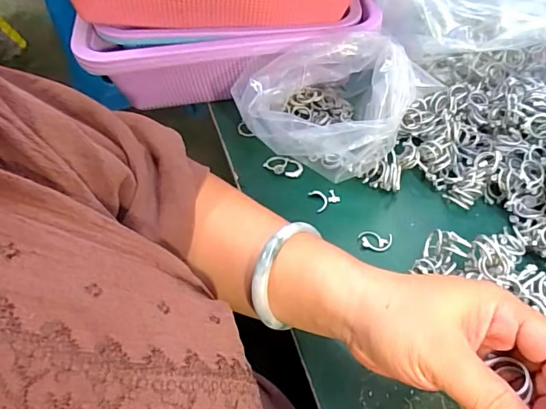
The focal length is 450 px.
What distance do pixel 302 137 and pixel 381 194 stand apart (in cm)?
9.4

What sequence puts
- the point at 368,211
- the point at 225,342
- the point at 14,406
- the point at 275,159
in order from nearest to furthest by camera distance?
the point at 14,406
the point at 225,342
the point at 368,211
the point at 275,159

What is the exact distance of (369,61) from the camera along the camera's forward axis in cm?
42.3

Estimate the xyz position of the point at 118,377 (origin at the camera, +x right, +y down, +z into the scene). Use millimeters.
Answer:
(-55, 63, 171)

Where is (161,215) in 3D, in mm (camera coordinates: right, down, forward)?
(-68, 7, 287)

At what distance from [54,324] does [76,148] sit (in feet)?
0.324

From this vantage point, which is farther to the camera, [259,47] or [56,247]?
[259,47]

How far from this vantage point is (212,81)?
1.542 ft

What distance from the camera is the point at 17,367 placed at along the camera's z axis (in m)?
0.152

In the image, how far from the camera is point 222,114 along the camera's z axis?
0.501 meters

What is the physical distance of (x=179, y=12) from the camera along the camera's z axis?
16.72 inches

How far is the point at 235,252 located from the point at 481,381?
0.506 feet

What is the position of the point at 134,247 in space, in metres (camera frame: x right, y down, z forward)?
(-0.067, 0.021, 0.231)

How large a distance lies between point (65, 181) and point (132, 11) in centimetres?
27.0

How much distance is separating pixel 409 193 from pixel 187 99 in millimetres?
258

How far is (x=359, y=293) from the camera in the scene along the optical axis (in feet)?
0.746

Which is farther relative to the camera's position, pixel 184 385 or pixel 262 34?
pixel 262 34

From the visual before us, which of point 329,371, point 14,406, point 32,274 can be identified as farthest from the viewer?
point 329,371

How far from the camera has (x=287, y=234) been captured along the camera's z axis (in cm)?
27.3

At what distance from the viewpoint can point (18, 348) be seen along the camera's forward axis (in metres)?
0.156

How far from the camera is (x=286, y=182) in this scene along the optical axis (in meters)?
0.437

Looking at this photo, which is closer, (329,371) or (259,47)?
(329,371)

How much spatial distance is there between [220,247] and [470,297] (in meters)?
0.152
